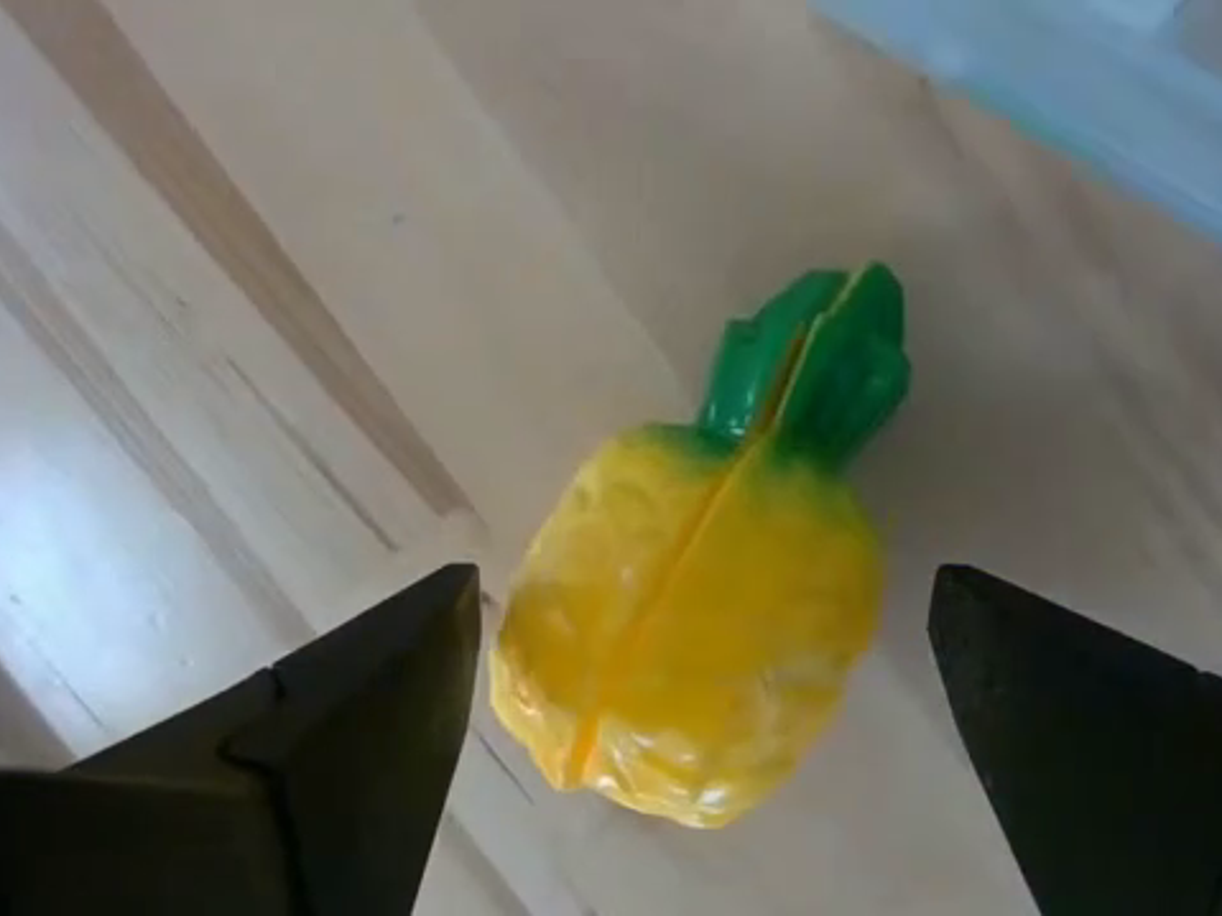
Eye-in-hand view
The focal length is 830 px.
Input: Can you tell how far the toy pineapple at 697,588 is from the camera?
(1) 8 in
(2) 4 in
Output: (2)
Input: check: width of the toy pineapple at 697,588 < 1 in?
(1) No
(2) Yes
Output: (1)
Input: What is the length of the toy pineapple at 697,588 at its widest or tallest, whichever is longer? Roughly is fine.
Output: 3 in.
